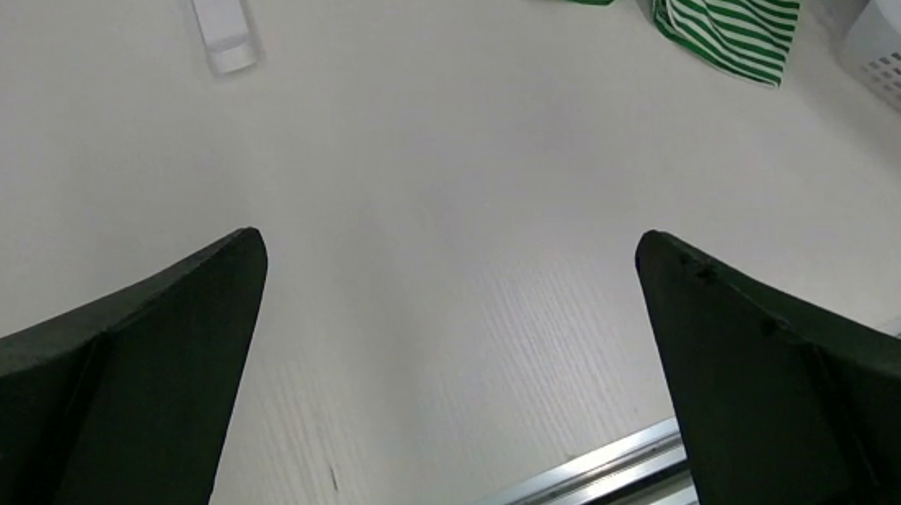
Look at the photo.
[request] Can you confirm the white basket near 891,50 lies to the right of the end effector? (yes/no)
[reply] yes
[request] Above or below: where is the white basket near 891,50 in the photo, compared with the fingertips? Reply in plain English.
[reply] In the photo, the white basket near 891,50 is above the fingertips.
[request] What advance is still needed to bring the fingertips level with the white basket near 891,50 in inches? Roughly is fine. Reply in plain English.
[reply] Approximately 9 in.
